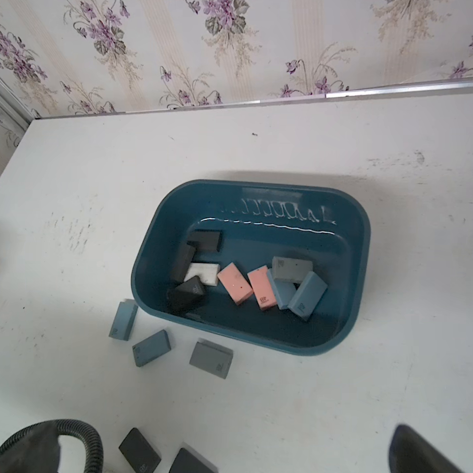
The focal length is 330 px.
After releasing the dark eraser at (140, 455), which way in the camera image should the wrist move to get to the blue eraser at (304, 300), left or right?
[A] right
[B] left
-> [A] right
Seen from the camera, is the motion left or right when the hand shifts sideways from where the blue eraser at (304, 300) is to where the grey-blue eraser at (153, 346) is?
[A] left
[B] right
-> [A] left
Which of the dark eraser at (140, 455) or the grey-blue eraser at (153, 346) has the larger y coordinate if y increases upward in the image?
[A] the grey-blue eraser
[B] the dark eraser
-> [A] the grey-blue eraser
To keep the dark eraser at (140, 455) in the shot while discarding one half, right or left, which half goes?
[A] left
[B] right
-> [B] right
